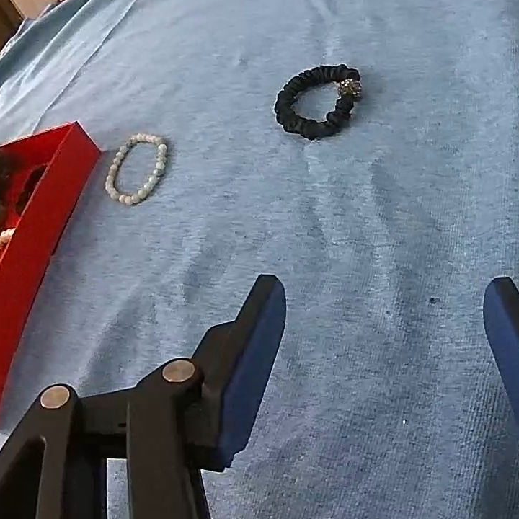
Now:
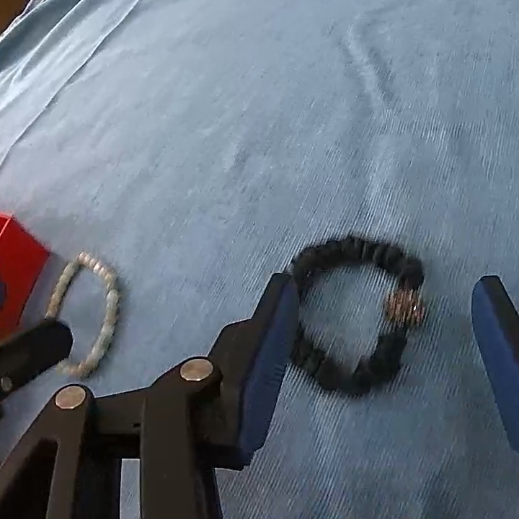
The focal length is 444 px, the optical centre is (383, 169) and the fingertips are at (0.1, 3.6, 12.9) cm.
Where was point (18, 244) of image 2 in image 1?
[78, 144]
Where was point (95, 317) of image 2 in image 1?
[149, 165]
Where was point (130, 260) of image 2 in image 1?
[172, 128]
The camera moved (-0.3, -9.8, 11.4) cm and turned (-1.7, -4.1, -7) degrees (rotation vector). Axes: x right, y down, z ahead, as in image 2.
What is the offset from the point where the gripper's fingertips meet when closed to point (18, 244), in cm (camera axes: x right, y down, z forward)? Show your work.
In image 1: (78, 144)
Lens distortion: too large to triangulate
Estimated depth ≈ 18.6 cm
Right of the camera ≈ -20.8 cm
Down from the camera ≈ 4.2 cm
From the fingertips = (right, down, depth) − fingertips = (-20.8, 4.2, 18.6) − (0.1, 3.6, 12.9) = (-20.9, 0.6, 5.7) cm
Between the fingers? no
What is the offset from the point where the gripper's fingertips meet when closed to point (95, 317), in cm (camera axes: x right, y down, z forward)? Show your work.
In image 1: (149, 165)
Lens distortion: too large to triangulate
Estimated depth ≈ 17.0 cm
Right of the camera ≈ -13.7 cm
Down from the camera ≈ 7.1 cm
From the fingertips = (right, down, depth) − fingertips = (-13.7, 7.1, 17.0) − (0.1, 3.6, 12.9) = (-13.8, 3.5, 4.1) cm
Between the fingers? no
